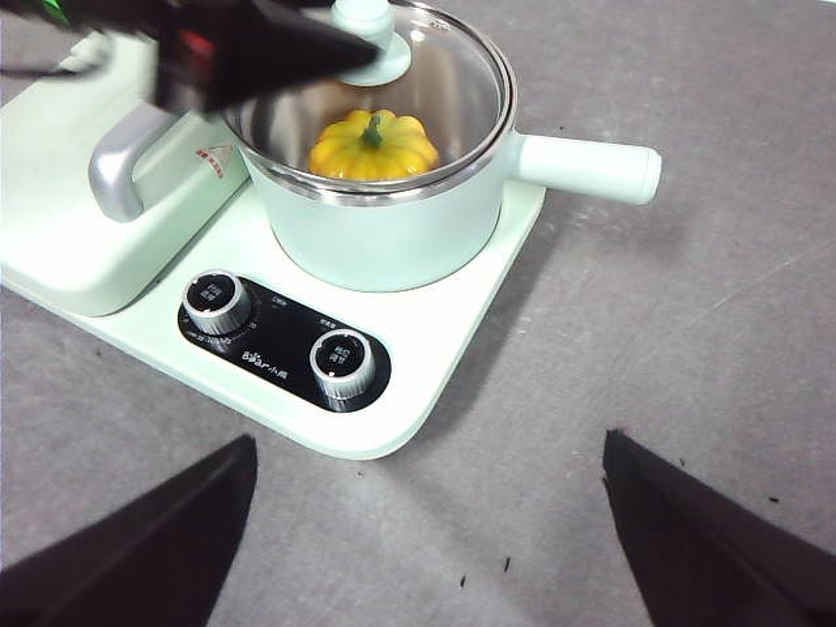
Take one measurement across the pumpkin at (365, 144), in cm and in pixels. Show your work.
Real span ≈ 7.0 cm
Endpoints: (315, 144), (431, 144)
Apparent span = 431 - 315 = 116 px
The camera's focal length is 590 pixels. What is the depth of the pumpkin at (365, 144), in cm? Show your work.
Depth = focal length · real span / apparent span = 590 · 7.0 / 116 = 35.6 cm
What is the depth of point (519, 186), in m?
0.399
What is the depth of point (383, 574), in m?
0.325
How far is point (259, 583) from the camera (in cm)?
32.3
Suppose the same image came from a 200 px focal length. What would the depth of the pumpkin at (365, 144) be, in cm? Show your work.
Depth = focal length · real span / apparent span = 200 · 7.0 / 116 = 12.1 cm
